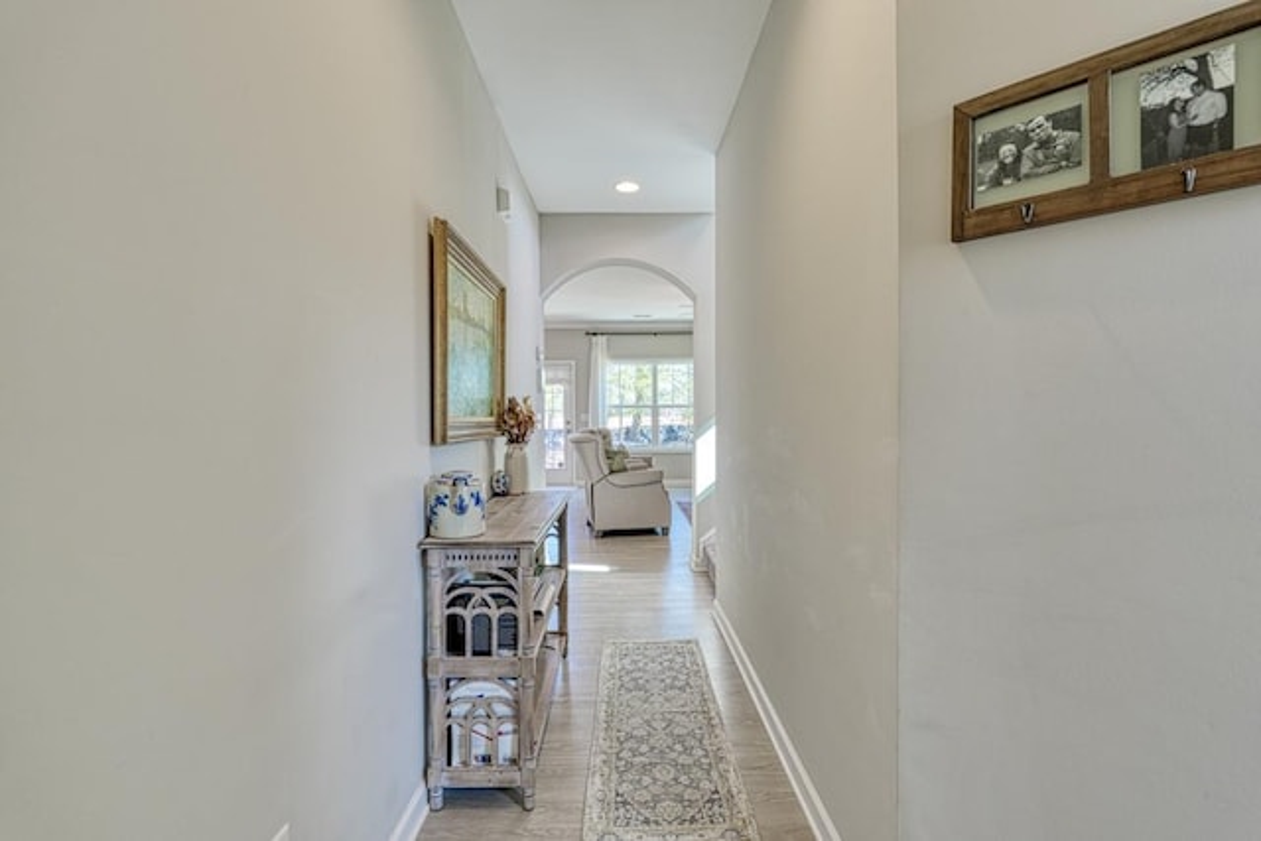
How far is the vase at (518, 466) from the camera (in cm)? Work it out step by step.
Opposite edges: (515, 443), (518, 495)
Real size ≈ 26.0 cm
Apparent size = √((518 - 515)² + (495 - 443)²) = 52 px
Focal length ≈ 610 px
Distance = focal length · real size / apparent size = 610 · 26.0 / 52 = 305.0 cm
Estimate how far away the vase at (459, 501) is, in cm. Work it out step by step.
Opposite edges: (454, 470), (454, 539)
Real size ≈ 21.7 cm
Apparent size = 539 - 470 = 69 px
Distance = focal length · real size / apparent size = 610 · 21.7 / 69 = 191.8 cm
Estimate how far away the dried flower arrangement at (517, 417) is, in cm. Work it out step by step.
Opposite edges: (514, 395), (514, 444)
Real size ≈ 24.4 cm
Apparent size = 444 - 395 = 49 px
Distance = focal length · real size / apparent size = 610 · 24.4 / 49 = 303.8 cm
